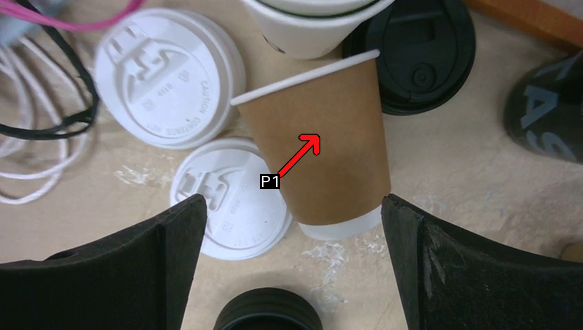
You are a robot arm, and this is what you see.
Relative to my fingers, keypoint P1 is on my right.
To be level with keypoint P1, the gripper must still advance 22 mm.
